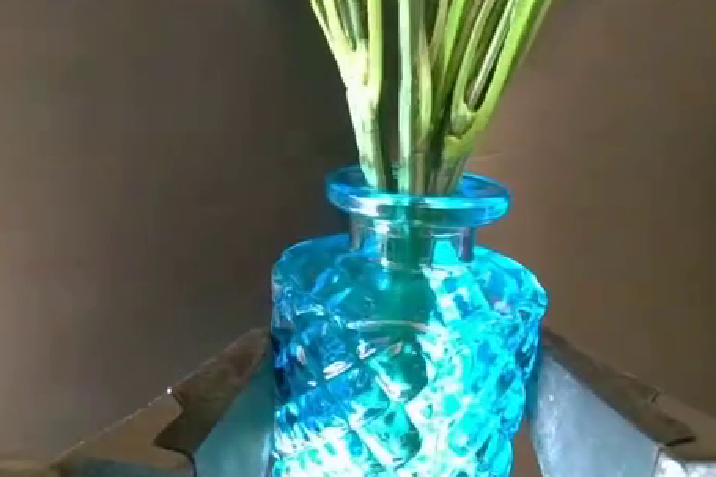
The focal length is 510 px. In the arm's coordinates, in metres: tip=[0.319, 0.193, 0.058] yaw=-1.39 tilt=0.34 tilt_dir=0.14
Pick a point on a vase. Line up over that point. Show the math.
Vase: at (409, 310)
Spot straight below the gripper: (400, 356)
Offset right in the image ≈ -0.001 m
Offset up in the image ≈ 0.012 m
Image right, in the arm's axes = (cos(yaw), sin(yaw)) = (cos(-1.39), sin(-1.39)) = (0.180, -0.984)
Image up, in the arm's axes = (-sin(yaw), cos(yaw)) = (0.984, 0.180)
Move = offset right * image right + offset up * image up = -0.001 * (0.180, -0.984) + 0.012 * (0.984, 0.180) = (0.012, 0.003) m
Target = tip + move = (0.319, 0.193) + (0.012, 0.003) = (0.331, 0.196) m
Length of the move = sqrt(0.012^2 + 0.003^2) = 0.012 m
Lined up before moving (within 0.02 m)? 0.012 < 0.02, so yes
